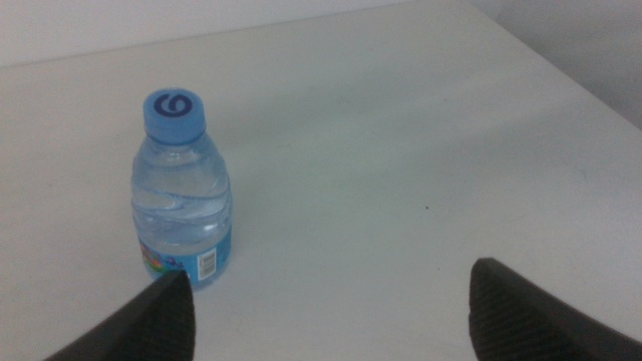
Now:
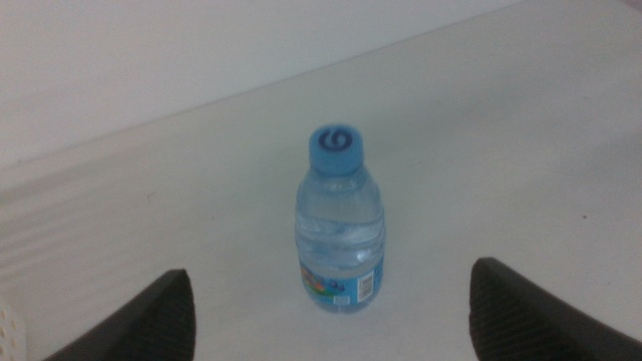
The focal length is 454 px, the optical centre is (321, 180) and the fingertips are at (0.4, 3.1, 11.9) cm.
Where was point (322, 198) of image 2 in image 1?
[159, 168]
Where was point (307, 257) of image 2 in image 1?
[143, 232]
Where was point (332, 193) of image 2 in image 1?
[170, 163]
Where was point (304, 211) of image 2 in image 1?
[139, 181]
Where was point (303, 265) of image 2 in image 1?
[140, 241]
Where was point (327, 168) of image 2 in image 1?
[164, 136]
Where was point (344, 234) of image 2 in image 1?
[184, 208]
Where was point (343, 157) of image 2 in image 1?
[182, 124]
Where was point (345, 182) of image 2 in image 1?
[185, 151]
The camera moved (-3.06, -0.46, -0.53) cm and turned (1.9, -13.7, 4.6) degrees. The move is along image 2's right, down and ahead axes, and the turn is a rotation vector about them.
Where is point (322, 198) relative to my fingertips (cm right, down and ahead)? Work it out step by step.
In image 1: (159, 168)
Lens distortion: small
With the camera's turn undone = (159, 168) rotated by (-1.9, 13.7, -4.6) degrees = (274, 191)
Disparity in x = 274 - 322 = -48 px
Pixels from centre = 274 - 321 = -47 px
Depth = (focal length × move right - pixels from centre × move ahead) / disparity = (454 × (-3.06) - (-47) × (-0.53)) / (-48) = (-1389.24 - 24.91) / (-48) = -1414.15 / (-48) = 29.5 cm
Right of the camera = (x - centre x) × depth / focal length = (322 - 321) × 29.5 / 454 = 0.1 cm
Down from the camera = (y - centre y) × depth / focal length = (198 - 180) × 29.5 / 454 = 1.2 cm
Offset = (right, down, depth) - fingertips = (0.1, 1.2, 29.5) - (0.4, 3.1, 11.9) = (-0.3, -1.9, 17.6) cm
Is that point where the fingertips would close? no
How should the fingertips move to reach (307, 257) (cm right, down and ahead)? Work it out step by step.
In image 1: (143, 232)
Lens distortion: small
With the camera's turn undone = (143, 232) rotated by (-1.9, 13.7, -4.6) degrees = (264, 253)
Disparity in x = 264 - 307 = -43 px
Pixels from centre = 264 - 321 = -57 px
Depth = (focal length × move right - pixels from centre × move ahead) / disparity = (454 × (-3.06) - (-57) × (-0.53)) / (-43) = (-1389.24 - 30.21) / (-43) = -1419.45 / (-43) = 33.0 cm
Right of the camera = (x - centre x) × depth / focal length = (307 - 321) × 33.0 / 454 = -1.0 cm
Down from the camera = (y - centre y) × depth / focal length = (257 - 180) × 33.0 / 454 = 5.6 cm
Offset = (right, down, depth) - fingertips = (-1.0, 5.6, 33.0) - (0.4, 3.1, 11.9) = (-1.4, 2.5, 21.1) cm
Is that point where the fingertips would close? no
